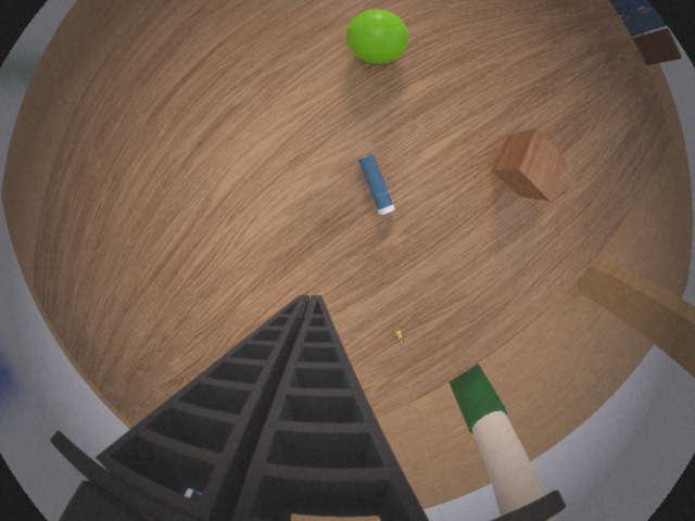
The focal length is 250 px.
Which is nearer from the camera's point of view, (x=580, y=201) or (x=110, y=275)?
(x=580, y=201)

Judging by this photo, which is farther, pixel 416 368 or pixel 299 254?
pixel 416 368

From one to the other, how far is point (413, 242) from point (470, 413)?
0.389 m

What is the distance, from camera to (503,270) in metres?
0.296

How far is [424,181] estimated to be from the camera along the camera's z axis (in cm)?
26.6

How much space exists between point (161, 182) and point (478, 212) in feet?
1.399

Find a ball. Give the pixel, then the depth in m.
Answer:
[377,36], 0.165 m

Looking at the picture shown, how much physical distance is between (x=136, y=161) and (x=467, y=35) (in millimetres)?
501

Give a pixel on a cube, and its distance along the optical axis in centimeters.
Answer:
(530, 165), 19.9 centimeters

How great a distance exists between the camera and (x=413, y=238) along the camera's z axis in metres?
0.286

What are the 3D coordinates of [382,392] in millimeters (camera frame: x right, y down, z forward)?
(58, 215, 361)

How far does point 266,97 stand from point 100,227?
0.378 m

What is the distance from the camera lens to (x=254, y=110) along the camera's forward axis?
24.2 centimetres

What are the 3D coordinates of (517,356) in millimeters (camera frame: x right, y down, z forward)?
(1224, 692, 1393)

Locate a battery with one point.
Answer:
[376,185]

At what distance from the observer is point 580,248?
0.283 m

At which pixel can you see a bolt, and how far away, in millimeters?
[399,334], 317 millimeters

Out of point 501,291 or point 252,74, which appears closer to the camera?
point 252,74

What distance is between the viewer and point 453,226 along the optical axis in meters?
0.280

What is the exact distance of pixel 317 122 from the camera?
247 millimetres

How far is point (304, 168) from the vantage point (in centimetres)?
26.4
